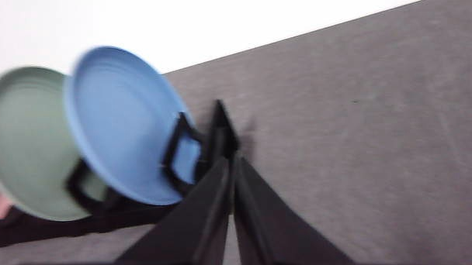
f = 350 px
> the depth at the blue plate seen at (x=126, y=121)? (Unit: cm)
Approx. 41.2 cm.
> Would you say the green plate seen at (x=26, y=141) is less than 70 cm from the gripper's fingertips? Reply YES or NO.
YES.
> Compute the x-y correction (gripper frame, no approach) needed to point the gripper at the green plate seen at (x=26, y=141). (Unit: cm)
23.7 cm left, 13.7 cm down.
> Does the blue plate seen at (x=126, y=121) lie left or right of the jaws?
Left.
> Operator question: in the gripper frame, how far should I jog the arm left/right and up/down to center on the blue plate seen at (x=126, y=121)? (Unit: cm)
12.1 cm left, 11.7 cm down.
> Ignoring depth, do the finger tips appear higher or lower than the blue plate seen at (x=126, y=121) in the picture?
Lower.
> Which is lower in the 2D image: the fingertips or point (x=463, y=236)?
Point (x=463, y=236).
